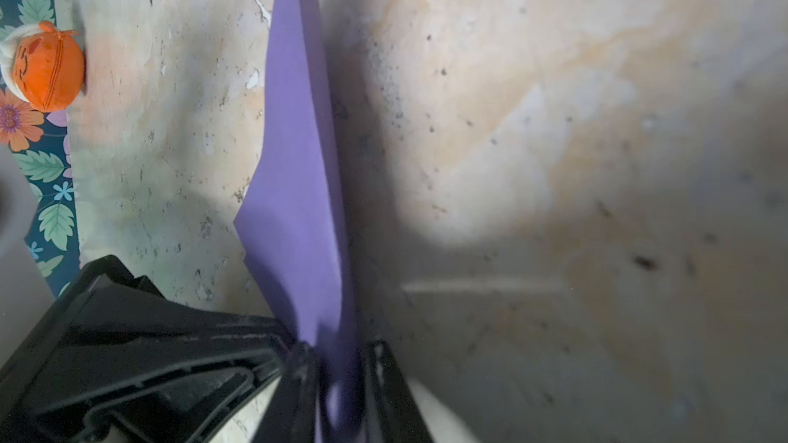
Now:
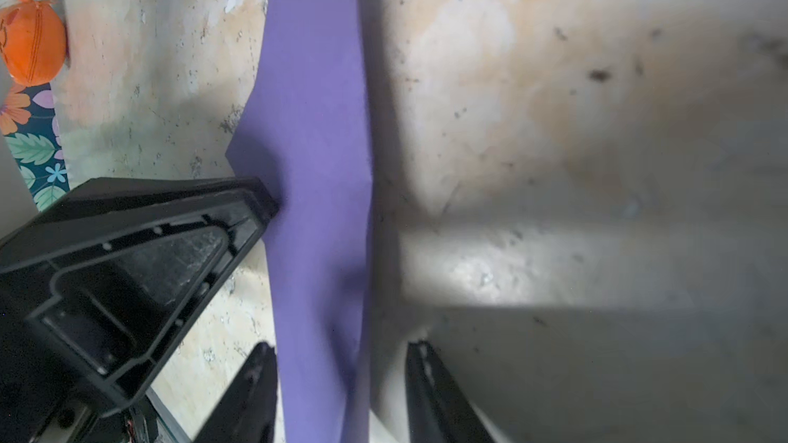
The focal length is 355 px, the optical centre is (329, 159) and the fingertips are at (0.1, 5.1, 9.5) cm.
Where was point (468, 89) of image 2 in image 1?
[499, 235]
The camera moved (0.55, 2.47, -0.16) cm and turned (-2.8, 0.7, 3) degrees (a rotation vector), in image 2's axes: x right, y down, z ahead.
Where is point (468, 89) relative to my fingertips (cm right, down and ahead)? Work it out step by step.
Match in image 1: (499, 235)
Lens distortion: small
With the camera's turn undone = (499, 235) rotated by (2.8, -0.7, -3) degrees = (496, 208)
Parallax in y = 208 − 89 = 119 px
Pixels from centre = 208 − 159 = 49 px
Depth = (focal length × move down − pixels from centre × move ahead) / parallax = (355 × 2.47 − 49 × (-0.16)) / 119 = (876.85 − (-7.84)) / 119 = 884.69 / 119 = 7.4 cm
Right of the camera = (x − centre x) × depth / focal length = (468 − 329) × 7.4 / 355 = 2.9 cm
Down from the camera = (y − centre y) × depth / focal length = (89 − 159) × 7.4 / 355 = -1.5 cm
Offset = (right, down, depth) − fingertips = (2.9, -1.5, 7.4) − (0.1, 5.1, 9.5) = (2.8, -6.6, -2.1) cm
Between the fingers? no
